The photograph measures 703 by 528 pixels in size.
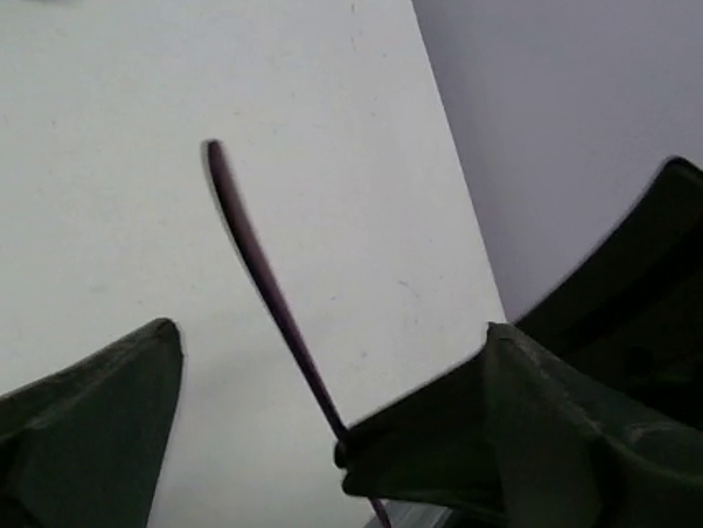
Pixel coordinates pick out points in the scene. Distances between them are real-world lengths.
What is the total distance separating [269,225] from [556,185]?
0.46 meters

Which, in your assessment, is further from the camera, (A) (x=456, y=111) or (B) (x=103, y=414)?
(A) (x=456, y=111)

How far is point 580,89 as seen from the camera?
0.74 metres

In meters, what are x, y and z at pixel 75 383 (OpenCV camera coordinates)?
(-0.044, 0.019, 0.103)

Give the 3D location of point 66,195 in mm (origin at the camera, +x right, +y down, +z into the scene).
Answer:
(-136, -33, 310)

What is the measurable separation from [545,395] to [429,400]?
7.4cm

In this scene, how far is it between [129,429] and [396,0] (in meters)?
0.70

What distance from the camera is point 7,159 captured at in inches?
11.30

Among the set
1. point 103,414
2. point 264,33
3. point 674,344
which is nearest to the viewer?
point 103,414

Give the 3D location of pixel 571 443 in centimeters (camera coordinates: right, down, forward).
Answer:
(3.0, 2.4, 8.8)

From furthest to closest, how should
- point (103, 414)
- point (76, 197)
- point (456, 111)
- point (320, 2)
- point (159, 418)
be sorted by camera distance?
point (456, 111) → point (320, 2) → point (76, 197) → point (159, 418) → point (103, 414)

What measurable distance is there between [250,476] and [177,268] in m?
0.13

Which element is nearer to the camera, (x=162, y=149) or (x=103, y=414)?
(x=103, y=414)

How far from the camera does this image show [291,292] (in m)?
0.44

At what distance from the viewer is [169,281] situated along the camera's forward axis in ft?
1.16

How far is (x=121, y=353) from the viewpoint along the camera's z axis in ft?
0.39

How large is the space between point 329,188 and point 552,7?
41.3cm

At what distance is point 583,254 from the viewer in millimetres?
774

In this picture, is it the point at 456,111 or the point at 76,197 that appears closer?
the point at 76,197

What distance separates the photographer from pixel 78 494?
0.10m

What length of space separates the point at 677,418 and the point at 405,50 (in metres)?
0.62

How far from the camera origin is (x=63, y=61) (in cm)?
32.4

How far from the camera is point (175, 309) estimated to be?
352 mm
